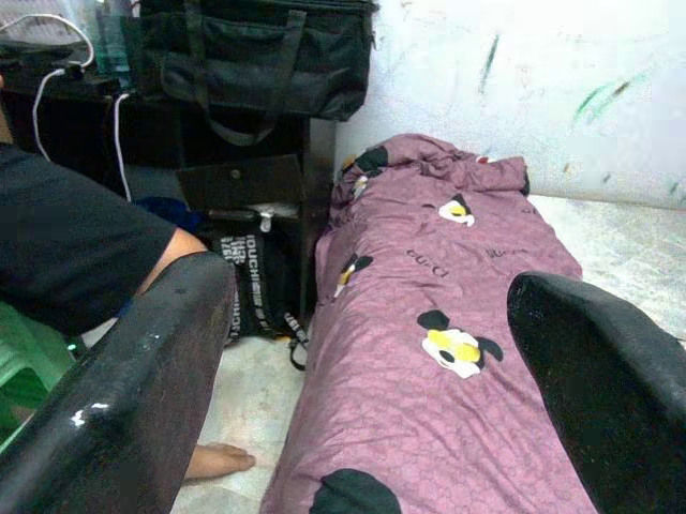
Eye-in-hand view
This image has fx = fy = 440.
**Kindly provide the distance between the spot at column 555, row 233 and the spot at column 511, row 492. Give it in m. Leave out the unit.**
0.735

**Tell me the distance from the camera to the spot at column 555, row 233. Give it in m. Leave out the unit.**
1.035

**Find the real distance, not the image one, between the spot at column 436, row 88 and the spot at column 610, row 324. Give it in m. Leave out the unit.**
1.203

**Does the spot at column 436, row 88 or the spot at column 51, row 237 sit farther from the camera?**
spot at column 436, row 88

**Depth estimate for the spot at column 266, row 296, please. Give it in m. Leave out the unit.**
1.116

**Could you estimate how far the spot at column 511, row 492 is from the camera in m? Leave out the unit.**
0.450

